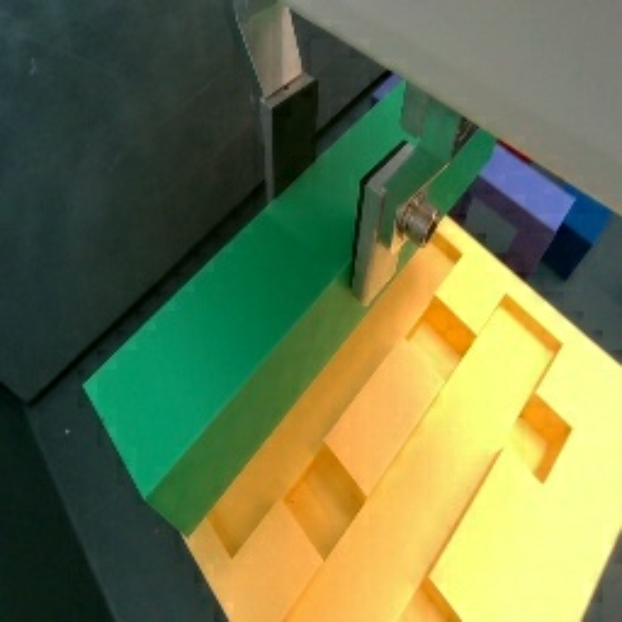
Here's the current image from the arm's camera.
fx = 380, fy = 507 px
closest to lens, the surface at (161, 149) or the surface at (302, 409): The surface at (302, 409).
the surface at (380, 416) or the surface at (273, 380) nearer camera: The surface at (273, 380).
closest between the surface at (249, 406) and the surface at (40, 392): The surface at (249, 406).
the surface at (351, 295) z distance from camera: 138mm.
